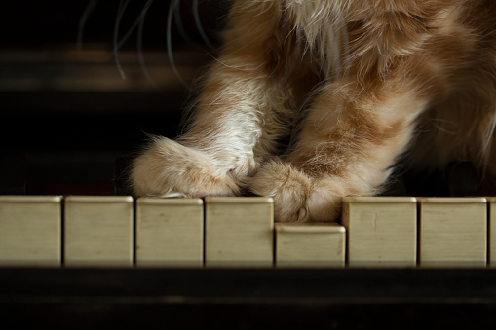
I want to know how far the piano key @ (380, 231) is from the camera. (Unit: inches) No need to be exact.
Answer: It's 9 inches away.
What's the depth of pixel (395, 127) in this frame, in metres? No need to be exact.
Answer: The depth is 0.28 metres.
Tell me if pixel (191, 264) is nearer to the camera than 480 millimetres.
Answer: yes
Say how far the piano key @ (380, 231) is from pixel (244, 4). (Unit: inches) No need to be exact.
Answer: Roughly 4 inches in a straight line.
